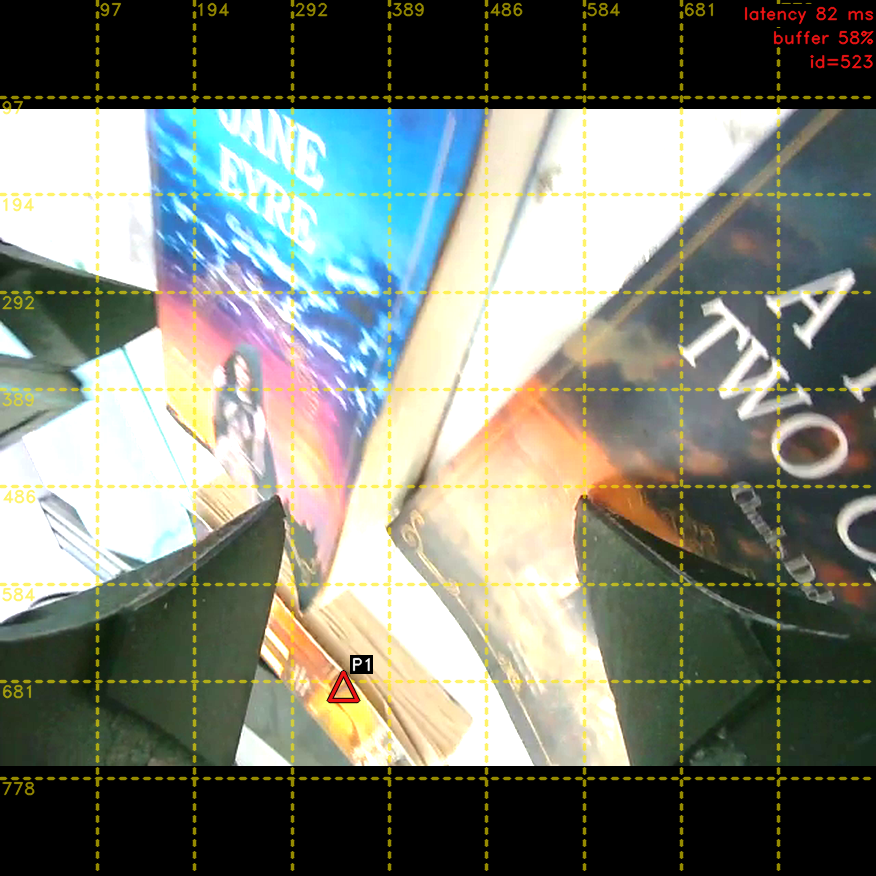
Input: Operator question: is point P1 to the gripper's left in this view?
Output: yep
